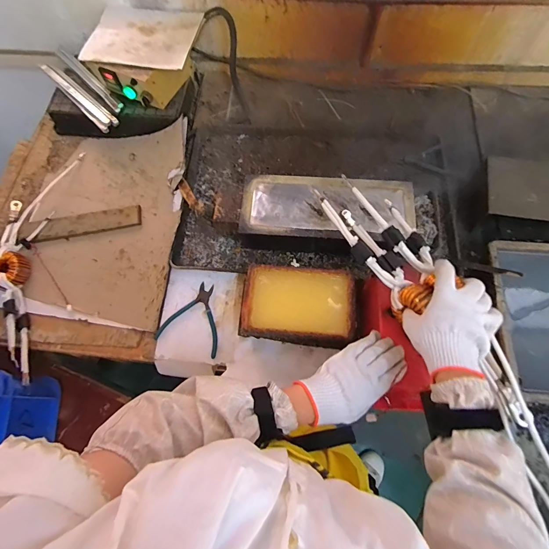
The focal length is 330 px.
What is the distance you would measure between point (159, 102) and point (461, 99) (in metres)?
0.795

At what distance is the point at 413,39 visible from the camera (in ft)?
2.689

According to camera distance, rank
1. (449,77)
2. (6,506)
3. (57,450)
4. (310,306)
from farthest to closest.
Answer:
(449,77), (310,306), (57,450), (6,506)

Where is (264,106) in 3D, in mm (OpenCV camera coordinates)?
(-27, -460, 900)

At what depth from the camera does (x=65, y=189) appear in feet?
2.713

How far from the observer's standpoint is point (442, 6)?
759mm

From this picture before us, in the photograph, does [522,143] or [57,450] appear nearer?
[57,450]

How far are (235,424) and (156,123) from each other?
775 mm

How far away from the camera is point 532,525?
0.287 meters

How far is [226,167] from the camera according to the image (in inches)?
31.62

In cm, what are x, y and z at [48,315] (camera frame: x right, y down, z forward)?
(-49.3, 9.0, 71.7)

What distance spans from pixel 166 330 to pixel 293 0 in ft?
2.691

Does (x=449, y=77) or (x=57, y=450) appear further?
(x=449, y=77)

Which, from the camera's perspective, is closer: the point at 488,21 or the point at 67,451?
the point at 67,451

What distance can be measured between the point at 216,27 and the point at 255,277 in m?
0.729

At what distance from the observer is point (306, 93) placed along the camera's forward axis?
0.913 metres

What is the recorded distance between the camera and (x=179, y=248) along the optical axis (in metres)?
0.719

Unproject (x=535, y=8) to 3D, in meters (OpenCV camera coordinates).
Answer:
(0.594, -0.605, 0.745)

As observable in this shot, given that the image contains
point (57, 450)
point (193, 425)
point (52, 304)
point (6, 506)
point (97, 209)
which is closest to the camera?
point (6, 506)

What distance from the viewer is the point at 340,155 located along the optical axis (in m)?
0.793

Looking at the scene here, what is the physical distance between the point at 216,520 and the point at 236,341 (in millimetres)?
428

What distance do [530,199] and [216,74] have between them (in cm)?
84.8

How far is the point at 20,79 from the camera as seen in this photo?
45.24 inches
